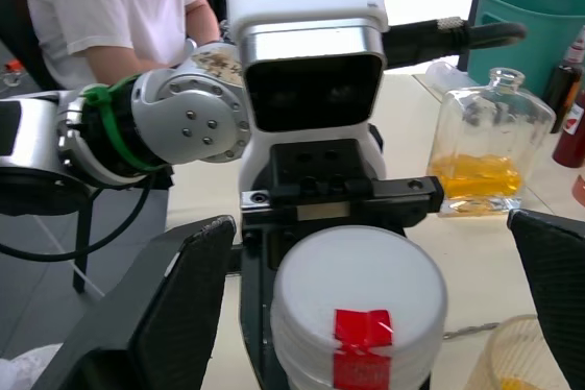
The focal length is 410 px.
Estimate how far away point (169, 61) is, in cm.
101.7
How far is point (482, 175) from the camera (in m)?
0.40
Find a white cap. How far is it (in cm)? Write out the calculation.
Location: (350, 268)
Edge pixels: (273, 306), (442, 328)
Apparent span = √((442 - 273)² + (328 - 306)²) = 170 px
Real span ≈ 3.5 cm
Depth = focal length × real span / apparent span = 410 × 3.5 / 170 = 8.4 cm
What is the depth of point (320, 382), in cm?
8.0
